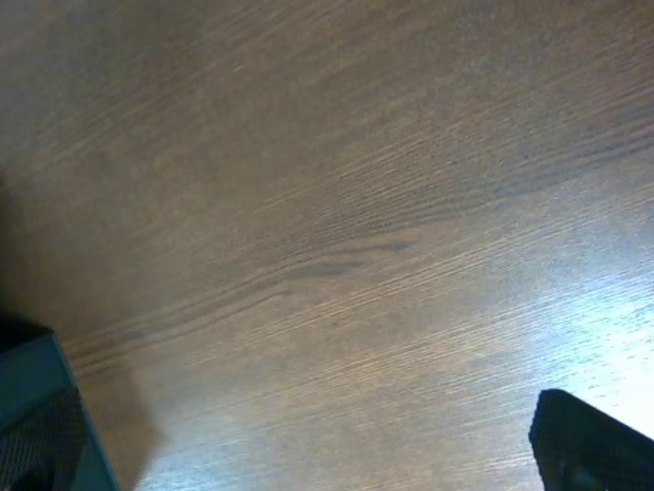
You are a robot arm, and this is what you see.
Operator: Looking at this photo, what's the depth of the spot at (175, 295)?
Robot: 38.2 cm
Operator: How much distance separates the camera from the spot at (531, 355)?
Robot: 34.0 cm
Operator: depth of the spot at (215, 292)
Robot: 37.5 cm
